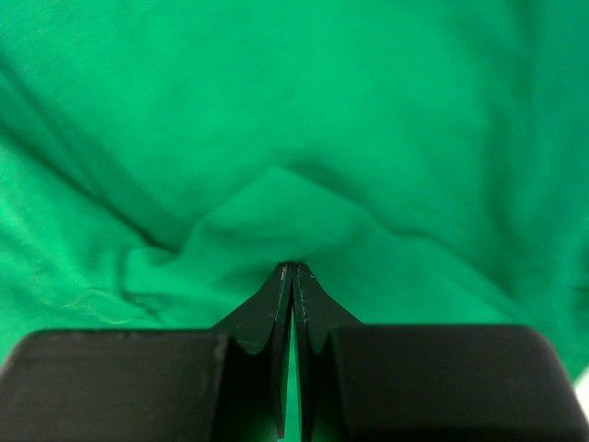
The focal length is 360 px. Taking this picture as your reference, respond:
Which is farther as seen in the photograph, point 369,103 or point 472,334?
point 369,103

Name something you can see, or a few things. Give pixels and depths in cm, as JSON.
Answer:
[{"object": "cloth", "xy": [276, 212], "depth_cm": 14.4}]

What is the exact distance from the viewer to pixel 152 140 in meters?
0.136

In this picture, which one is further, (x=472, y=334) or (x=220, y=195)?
(x=220, y=195)

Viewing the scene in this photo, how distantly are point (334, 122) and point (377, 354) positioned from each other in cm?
11.6

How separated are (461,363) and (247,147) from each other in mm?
120

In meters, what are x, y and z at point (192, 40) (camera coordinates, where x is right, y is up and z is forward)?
(-0.034, 0.062, 0.126)

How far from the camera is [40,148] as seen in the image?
0.133 m

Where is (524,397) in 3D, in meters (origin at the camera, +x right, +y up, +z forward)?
(0.019, -0.014, 0.029)

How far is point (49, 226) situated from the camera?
140 mm

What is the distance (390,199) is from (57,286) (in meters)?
0.140

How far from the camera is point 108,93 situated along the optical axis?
12.9cm

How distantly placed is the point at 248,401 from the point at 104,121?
12.0 centimetres

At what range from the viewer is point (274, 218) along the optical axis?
0.475ft

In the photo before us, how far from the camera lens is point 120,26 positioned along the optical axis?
123mm

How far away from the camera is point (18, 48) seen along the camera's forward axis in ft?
0.397

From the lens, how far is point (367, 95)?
5.25 inches
